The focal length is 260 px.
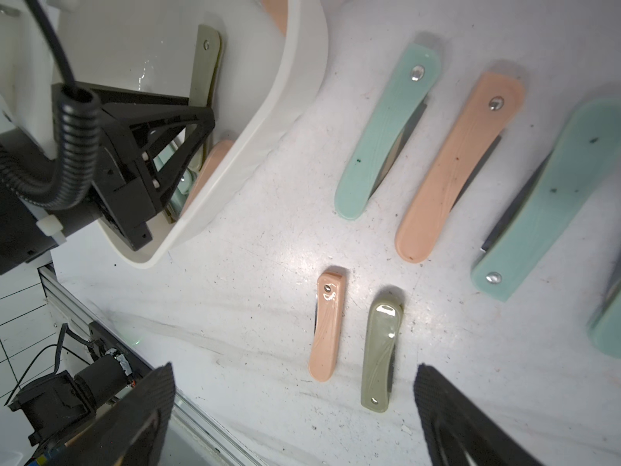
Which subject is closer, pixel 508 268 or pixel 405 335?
pixel 508 268

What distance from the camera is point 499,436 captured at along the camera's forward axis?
6.7cm

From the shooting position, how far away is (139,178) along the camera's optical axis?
150 mm

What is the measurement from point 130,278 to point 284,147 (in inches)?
12.33

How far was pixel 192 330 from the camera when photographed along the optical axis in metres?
0.32

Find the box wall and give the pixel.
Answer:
(281, 121)

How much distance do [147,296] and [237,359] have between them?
163 mm

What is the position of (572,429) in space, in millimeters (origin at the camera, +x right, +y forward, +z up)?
(154, 165, -108)

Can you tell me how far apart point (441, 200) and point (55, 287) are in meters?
0.72

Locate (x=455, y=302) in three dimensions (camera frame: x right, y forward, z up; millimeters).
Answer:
(92, 174, -41)

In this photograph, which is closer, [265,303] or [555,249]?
[555,249]

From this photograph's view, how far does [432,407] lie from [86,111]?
14.2 cm

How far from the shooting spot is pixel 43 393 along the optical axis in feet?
1.06

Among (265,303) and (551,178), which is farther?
(265,303)

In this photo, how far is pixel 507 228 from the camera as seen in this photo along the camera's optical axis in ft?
0.47

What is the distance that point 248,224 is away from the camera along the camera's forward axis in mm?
232

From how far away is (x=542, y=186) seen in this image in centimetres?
13.3

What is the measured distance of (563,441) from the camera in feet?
0.56
